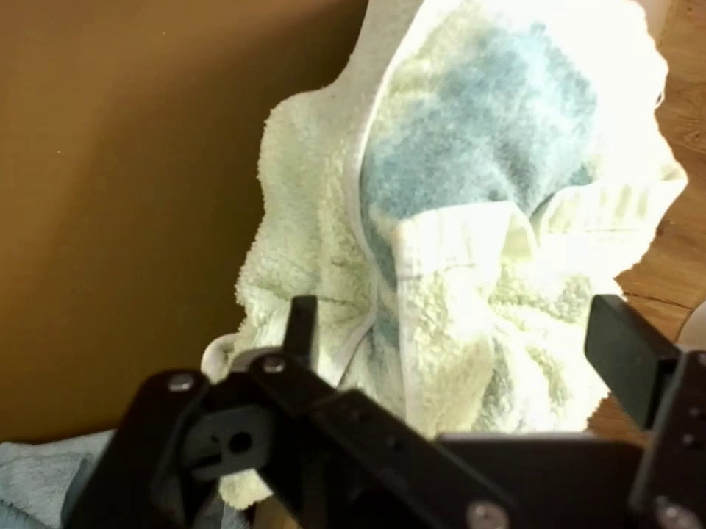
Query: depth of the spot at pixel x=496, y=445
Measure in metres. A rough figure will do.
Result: 0.09m
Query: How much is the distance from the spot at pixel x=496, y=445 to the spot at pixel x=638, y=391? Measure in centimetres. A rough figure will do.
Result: 5cm
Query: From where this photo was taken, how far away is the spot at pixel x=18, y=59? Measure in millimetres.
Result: 407mm
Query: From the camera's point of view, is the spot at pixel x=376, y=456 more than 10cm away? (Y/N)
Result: N
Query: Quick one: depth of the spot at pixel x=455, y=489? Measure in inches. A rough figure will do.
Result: 3in
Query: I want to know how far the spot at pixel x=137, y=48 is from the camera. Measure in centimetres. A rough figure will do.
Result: 41cm
